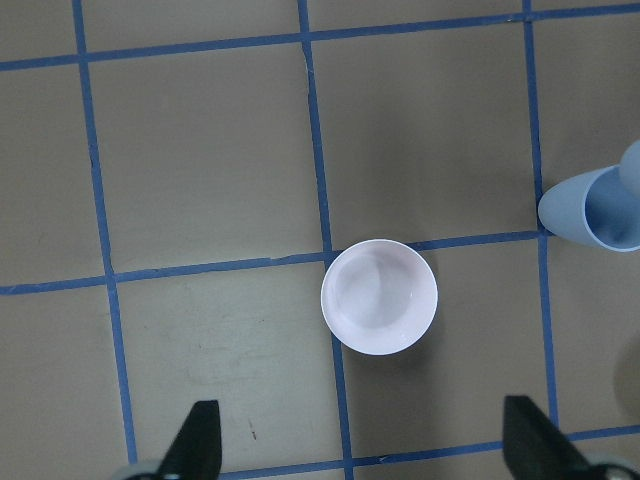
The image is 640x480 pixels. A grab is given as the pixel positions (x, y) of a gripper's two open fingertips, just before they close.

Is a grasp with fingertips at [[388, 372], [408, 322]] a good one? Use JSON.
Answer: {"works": false, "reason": "finger_hits_object"}

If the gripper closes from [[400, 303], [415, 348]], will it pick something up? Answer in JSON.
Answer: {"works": true}

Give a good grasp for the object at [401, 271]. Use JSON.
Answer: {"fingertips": [[383, 283], [447, 286]]}

